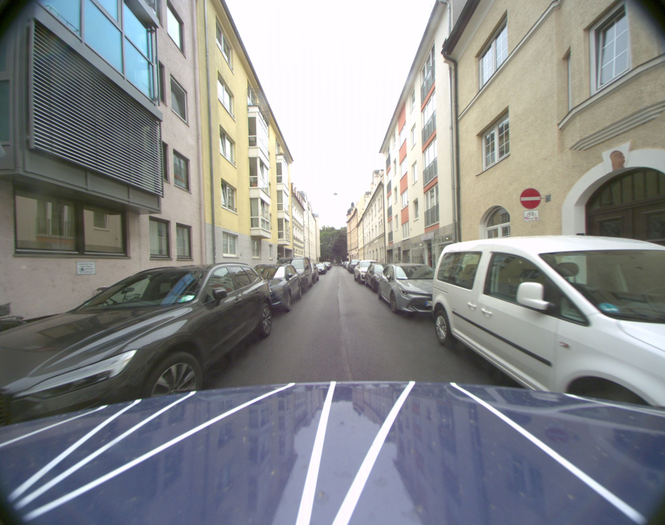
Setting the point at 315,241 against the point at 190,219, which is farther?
the point at 315,241

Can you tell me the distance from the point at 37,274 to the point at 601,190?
11851 mm

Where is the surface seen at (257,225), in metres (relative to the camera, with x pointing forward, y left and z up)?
(15.73, 5.13, 2.65)

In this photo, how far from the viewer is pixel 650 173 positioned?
14.1 ft

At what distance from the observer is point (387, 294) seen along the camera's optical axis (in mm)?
7556

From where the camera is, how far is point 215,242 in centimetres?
1101

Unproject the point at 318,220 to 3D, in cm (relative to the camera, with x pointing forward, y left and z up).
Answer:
(6371, 432, 1217)

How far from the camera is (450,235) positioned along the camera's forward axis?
39.5 feet

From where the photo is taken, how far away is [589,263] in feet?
7.25

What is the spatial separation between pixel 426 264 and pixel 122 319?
51.4ft

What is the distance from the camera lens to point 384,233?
1129 inches

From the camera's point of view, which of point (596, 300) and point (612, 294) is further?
point (596, 300)

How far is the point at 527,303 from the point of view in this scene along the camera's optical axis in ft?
6.73

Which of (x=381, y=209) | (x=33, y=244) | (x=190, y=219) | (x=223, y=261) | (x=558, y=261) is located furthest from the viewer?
(x=381, y=209)

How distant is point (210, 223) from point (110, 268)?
16.6 ft

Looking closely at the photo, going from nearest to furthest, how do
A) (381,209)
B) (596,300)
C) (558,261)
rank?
(558,261)
(596,300)
(381,209)

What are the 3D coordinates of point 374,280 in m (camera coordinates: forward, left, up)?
(11.55, -2.03, -0.76)

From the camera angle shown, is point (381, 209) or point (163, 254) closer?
point (163, 254)

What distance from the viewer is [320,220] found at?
220 feet

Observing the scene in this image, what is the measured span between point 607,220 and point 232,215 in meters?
14.1

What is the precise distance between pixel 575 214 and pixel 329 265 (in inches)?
1608

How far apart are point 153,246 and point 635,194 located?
1262cm

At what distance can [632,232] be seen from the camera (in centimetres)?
474
